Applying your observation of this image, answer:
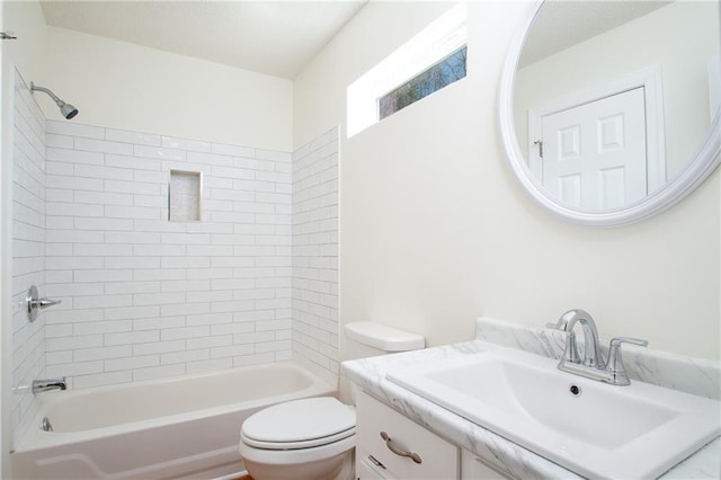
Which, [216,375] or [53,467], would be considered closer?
[53,467]

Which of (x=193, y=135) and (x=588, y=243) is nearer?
(x=588, y=243)

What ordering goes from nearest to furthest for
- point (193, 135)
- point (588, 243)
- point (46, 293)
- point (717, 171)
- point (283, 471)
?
point (717, 171), point (588, 243), point (283, 471), point (46, 293), point (193, 135)

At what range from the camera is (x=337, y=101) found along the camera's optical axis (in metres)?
2.49

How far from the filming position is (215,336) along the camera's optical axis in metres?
2.83

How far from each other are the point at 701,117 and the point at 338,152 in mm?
1872

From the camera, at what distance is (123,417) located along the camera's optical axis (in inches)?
96.7

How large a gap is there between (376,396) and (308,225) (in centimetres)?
197

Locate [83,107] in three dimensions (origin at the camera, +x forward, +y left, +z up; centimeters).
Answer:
(249, 179, 85)

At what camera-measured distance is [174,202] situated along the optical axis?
2777mm

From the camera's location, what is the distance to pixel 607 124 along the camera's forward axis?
1.02 metres

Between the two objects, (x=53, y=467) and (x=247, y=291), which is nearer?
(x=53, y=467)

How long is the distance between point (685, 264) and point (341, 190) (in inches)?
71.3

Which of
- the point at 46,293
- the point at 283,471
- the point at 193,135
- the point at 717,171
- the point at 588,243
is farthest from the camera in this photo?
the point at 193,135

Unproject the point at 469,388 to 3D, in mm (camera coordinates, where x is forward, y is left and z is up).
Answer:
(1067, -300, -409)

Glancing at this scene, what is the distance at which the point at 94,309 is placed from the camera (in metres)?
2.49

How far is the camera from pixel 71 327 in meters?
2.43

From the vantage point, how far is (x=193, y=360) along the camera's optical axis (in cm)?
276

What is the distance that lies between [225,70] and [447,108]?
6.79ft

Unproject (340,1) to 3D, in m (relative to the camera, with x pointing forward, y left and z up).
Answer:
(2.15, 0.11, 1.33)

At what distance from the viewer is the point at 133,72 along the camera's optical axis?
2.63 m

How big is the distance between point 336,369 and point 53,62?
2.61m

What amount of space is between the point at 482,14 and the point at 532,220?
2.59 feet
